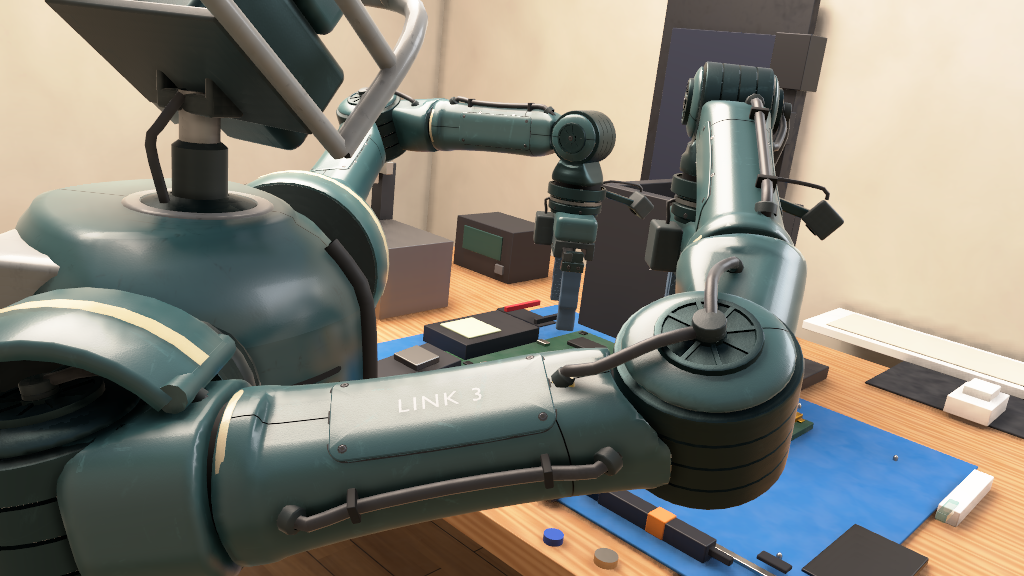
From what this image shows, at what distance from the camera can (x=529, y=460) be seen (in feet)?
1.17

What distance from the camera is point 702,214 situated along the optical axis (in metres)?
0.48

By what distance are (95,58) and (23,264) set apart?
84.51 inches

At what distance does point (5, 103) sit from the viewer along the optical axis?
7.133 ft

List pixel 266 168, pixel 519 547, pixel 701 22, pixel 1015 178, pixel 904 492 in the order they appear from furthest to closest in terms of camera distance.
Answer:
pixel 266 168
pixel 701 22
pixel 1015 178
pixel 904 492
pixel 519 547

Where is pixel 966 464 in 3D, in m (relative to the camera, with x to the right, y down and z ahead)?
(0.769, 0.299, 1.358)

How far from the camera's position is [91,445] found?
13.69 inches

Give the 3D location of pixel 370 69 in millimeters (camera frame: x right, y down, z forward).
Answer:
(-523, -808, 2967)

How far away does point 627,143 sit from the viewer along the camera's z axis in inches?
102.65

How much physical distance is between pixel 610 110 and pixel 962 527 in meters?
1.77

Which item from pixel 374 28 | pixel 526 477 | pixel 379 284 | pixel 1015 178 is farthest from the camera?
pixel 1015 178

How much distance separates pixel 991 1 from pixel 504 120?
1.49 metres

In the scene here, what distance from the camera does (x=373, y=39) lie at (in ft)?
1.82

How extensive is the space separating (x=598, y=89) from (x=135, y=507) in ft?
8.15

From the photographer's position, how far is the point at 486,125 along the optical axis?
3.222 feet

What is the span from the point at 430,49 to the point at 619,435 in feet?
9.77

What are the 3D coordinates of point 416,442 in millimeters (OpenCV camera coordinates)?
(-42, 68, 355)

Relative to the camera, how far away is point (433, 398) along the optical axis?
372 mm

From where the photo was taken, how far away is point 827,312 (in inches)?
82.99

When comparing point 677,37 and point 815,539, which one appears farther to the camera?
point 677,37

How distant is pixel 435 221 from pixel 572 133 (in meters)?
2.45

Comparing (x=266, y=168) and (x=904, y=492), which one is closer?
(x=904, y=492)
